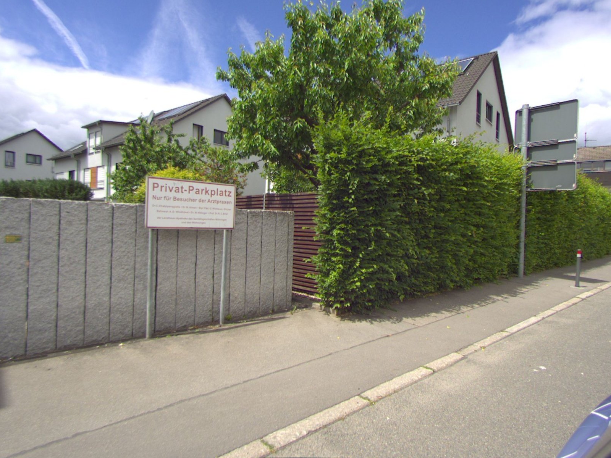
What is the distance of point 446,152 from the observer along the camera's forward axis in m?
7.02

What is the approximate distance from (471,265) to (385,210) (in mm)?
3444

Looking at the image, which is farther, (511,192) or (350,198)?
(511,192)

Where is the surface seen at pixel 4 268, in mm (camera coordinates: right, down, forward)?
(-3021, 385, 3750)

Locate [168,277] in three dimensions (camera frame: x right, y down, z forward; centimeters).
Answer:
(-177, 60, 486)

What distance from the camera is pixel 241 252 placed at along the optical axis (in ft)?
18.2

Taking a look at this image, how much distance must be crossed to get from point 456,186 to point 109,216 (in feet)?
19.9

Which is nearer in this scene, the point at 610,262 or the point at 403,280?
the point at 403,280

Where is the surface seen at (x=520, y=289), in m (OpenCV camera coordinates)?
(4.89, 1.32, 8.72)

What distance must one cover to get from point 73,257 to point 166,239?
105 centimetres

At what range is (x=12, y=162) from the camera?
133 ft

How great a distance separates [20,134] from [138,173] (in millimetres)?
32032

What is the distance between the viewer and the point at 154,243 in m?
4.57

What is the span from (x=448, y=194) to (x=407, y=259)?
183 centimetres

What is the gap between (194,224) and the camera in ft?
16.0

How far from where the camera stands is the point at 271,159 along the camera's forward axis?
7.80 metres

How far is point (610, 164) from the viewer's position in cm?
4005

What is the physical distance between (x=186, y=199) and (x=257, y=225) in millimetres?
1268

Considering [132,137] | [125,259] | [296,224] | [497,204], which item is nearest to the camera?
[125,259]

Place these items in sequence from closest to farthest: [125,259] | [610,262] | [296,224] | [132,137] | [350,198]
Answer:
[125,259], [350,198], [296,224], [610,262], [132,137]

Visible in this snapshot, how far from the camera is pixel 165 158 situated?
19880 mm

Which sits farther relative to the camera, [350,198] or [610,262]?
[610,262]

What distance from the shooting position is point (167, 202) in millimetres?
4631
